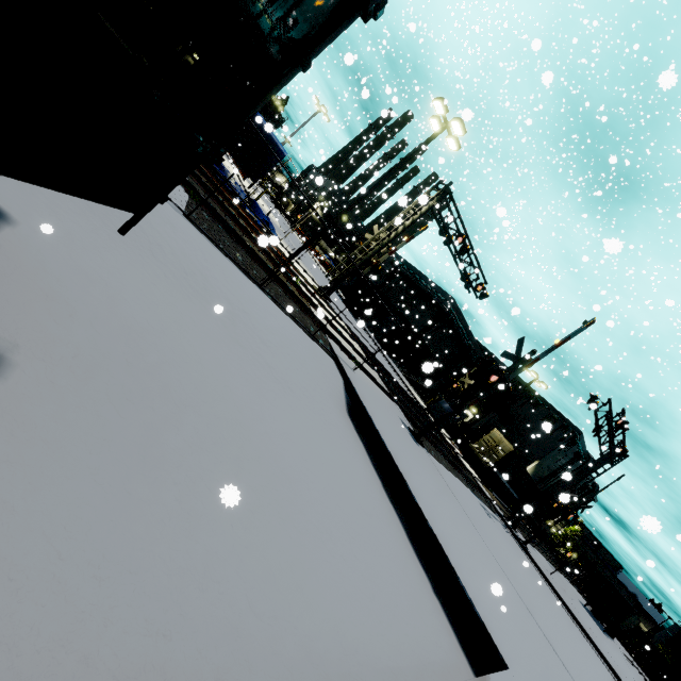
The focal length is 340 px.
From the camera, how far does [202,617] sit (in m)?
2.08

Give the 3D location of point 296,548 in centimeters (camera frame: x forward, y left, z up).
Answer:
(329, 43, -201)

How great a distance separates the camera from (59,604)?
5.16 ft

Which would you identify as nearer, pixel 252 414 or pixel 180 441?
pixel 180 441

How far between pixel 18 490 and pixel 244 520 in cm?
166

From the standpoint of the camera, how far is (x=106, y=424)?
2424mm

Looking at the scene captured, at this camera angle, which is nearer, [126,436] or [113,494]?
[113,494]

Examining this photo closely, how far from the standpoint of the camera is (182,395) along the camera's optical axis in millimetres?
3393

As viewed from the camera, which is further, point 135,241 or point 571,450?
point 571,450

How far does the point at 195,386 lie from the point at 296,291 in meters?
8.68

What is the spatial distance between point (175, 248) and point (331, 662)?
556 centimetres

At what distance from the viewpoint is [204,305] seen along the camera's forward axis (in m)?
5.44

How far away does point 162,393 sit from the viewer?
10.3 feet

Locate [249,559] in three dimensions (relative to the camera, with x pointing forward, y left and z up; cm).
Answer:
(269, 72, -173)

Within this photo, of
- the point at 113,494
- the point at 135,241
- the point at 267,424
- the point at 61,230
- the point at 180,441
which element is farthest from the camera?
the point at 135,241

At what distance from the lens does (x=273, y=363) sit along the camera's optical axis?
6113 mm

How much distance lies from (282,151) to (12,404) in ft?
50.5

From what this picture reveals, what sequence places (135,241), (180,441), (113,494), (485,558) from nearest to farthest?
(113,494)
(180,441)
(135,241)
(485,558)

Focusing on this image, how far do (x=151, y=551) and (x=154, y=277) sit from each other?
361cm

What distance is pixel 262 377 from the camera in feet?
17.7

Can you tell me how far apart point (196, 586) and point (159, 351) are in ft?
7.26

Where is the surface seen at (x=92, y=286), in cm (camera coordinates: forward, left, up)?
(333, 243, 52)

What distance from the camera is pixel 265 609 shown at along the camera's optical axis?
2.52 meters
